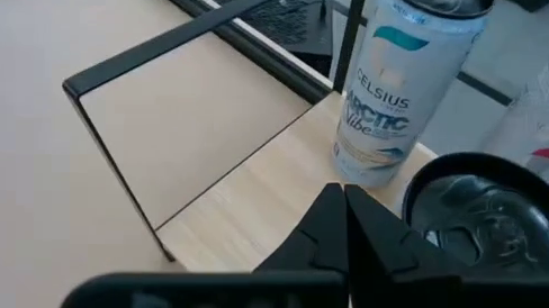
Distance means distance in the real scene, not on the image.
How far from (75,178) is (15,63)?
0.173 m

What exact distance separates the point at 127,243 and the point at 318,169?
160 mm

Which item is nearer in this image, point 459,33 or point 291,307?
point 291,307

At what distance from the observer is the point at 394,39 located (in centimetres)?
16.8

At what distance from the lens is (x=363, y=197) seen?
3.64 inches

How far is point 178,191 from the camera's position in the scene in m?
0.322

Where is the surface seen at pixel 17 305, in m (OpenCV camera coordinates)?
(-0.175, 0.103, 0.267)

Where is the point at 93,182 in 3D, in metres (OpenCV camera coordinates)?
(-0.153, 0.024, 0.325)

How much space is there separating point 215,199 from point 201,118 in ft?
0.402

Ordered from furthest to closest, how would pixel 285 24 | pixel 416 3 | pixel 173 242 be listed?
1. pixel 285 24
2. pixel 173 242
3. pixel 416 3

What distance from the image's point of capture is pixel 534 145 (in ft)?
0.470

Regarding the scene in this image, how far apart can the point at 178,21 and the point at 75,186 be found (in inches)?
9.54

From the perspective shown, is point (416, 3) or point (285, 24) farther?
point (285, 24)

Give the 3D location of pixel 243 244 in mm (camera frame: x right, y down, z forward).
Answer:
(-20, 61, 252)

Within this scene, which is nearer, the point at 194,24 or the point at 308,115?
the point at 194,24

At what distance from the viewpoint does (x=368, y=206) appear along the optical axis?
8.6cm

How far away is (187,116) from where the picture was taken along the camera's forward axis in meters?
0.372

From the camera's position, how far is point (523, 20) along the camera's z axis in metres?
1.539

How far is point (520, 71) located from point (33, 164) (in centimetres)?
157.2

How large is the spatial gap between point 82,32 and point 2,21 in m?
0.090

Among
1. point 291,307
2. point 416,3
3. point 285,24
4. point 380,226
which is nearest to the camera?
point 291,307

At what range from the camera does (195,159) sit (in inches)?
13.44

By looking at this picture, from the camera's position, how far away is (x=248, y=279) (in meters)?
0.035
